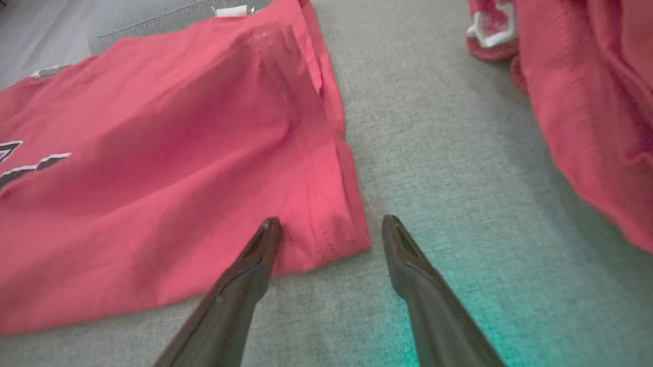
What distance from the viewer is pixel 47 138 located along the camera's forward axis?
0.159 metres

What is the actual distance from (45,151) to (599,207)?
277 millimetres

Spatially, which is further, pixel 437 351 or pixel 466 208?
pixel 466 208

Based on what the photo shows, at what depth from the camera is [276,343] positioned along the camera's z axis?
0.296 ft

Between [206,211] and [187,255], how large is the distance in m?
0.021

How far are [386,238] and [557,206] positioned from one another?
0.233ft

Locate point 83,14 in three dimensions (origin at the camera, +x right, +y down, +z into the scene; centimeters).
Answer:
(-131.9, -103.5, 126.8)

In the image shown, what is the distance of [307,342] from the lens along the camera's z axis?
8.9cm

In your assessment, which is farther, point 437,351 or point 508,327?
point 508,327

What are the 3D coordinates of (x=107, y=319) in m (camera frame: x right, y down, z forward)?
(-0.093, 0.049, 0.103)

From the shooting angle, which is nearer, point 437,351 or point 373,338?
point 437,351

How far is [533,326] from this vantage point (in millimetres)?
82

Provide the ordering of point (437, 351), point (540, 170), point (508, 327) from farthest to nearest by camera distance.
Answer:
point (540, 170) > point (508, 327) > point (437, 351)

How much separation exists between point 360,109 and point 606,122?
0.095 metres

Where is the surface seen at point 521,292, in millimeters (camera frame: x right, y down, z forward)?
(69, 31, 87)

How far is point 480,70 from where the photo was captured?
13.6 cm

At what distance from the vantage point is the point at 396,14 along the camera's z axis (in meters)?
0.175

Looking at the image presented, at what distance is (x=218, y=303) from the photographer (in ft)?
0.222

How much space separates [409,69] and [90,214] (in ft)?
0.616

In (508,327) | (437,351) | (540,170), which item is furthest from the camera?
(540,170)

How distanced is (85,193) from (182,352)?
0.374 ft

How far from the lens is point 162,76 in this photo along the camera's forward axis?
0.171m

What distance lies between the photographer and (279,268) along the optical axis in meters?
0.101
